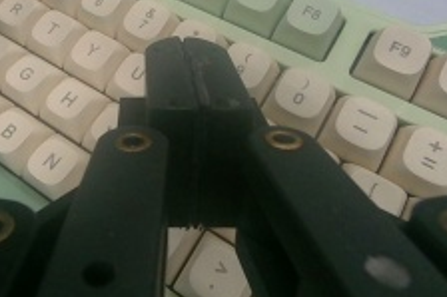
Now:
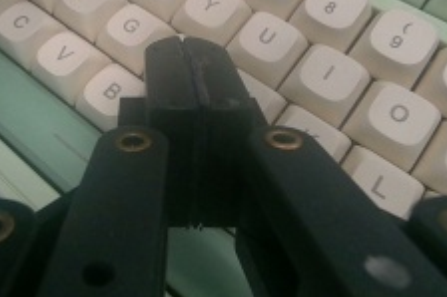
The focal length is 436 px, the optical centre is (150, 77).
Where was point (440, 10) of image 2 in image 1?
[282, 39]
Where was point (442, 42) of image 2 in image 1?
[283, 66]
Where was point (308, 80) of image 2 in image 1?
hidden
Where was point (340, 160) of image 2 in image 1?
hidden
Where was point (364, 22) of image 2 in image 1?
hidden
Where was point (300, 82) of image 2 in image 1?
hidden
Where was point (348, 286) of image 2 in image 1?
on the gripper
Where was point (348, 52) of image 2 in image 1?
hidden
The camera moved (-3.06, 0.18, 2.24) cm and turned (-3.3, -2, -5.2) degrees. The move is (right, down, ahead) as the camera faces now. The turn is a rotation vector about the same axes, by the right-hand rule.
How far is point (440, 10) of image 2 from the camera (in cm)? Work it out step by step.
Same point in image 1: (282, 39)
Lens distortion: small
With the camera's turn undone = (282, 39) rotated by (3.3, 2, 5.2) degrees = (304, 26)
Parallax in x = 304 - 440 = -136 px
Pixels from centre = 304 - 150 = 154 px
Depth = (focal length * move right - pixels from centre * move ahead) / parallax = (436 * (-3.06) - 154 * 2.24) / (-136) = (-1334.16 - 344.96) / (-136) = -1679.12 / (-136) = 12.3 cm
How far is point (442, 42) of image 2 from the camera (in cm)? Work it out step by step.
Same point in image 1: (283, 66)
Lens distortion: small
With the camera's turn undone = (283, 66) rotated by (3.3, 2, 5.2) degrees = (302, 54)
Parallax in x = 302 - 442 = -140 px
Pixels from centre = 302 - 150 = 152 px
Depth = (focal length * move right - pixels from centre * move ahead) / parallax = (436 * (-3.06) - 152 * 2.24) / (-140) = (-1334.16 - 340.48) / (-140) = -1674.64 / (-140) = 12.0 cm
